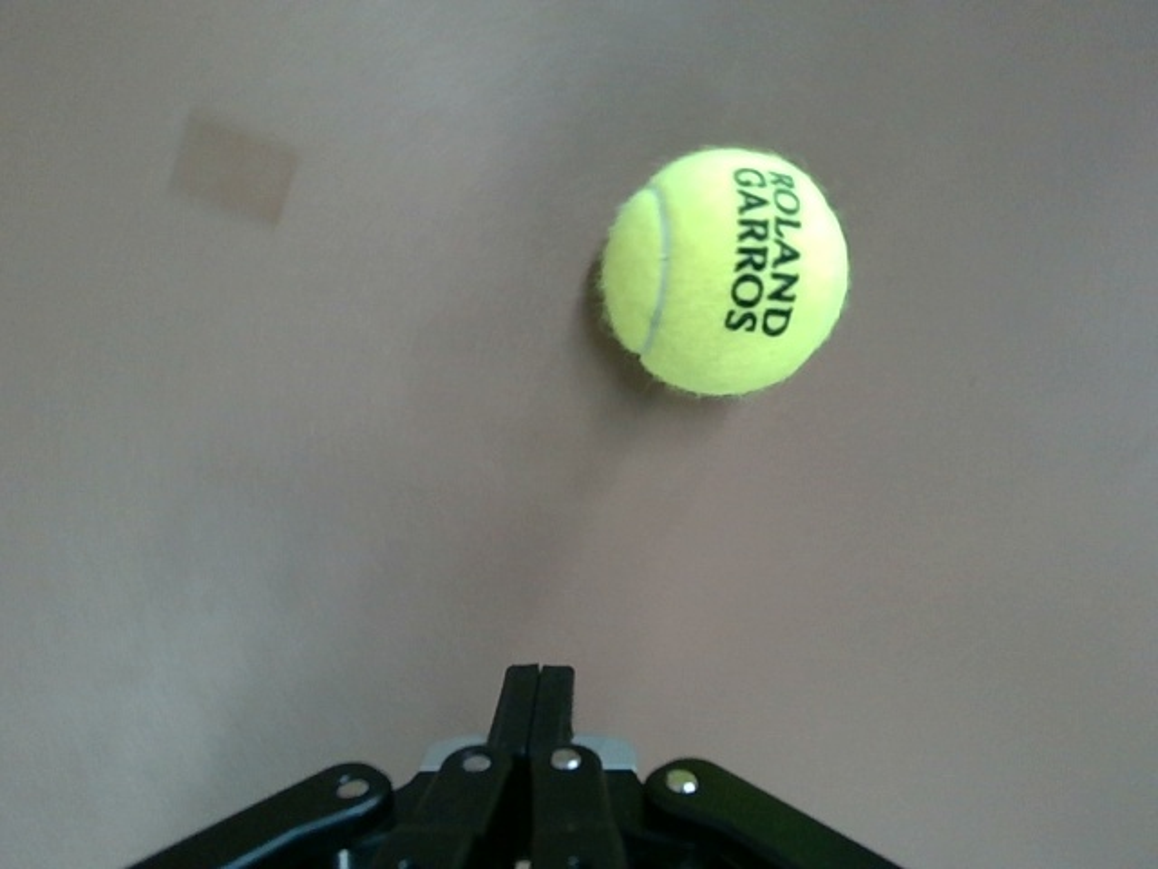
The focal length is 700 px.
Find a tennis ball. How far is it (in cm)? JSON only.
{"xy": [726, 254], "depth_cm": 17.3}
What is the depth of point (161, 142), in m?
0.192
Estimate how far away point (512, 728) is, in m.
0.131
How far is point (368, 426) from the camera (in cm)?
22.0
